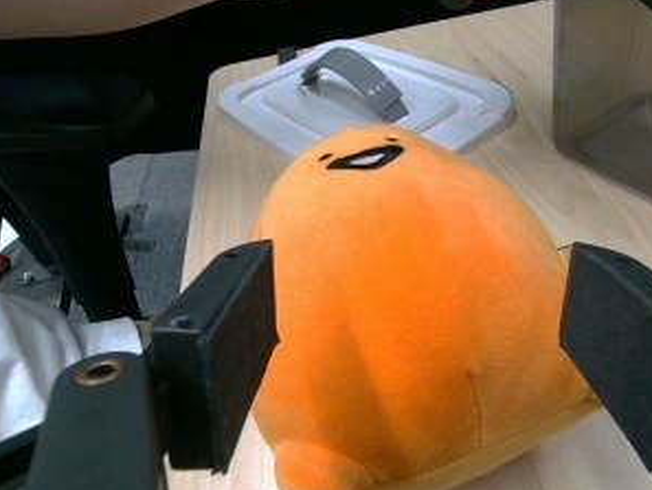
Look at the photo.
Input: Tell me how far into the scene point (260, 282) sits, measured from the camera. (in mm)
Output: 93mm or so.
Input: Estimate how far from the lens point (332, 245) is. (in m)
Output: Point (332, 245) sits about 0.147m away.
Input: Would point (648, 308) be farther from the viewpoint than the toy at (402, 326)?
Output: nope
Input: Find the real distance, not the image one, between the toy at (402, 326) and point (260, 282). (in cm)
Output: roughly 5.3cm
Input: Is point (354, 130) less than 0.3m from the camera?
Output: yep
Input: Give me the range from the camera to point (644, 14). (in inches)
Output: Close to 8.3in.
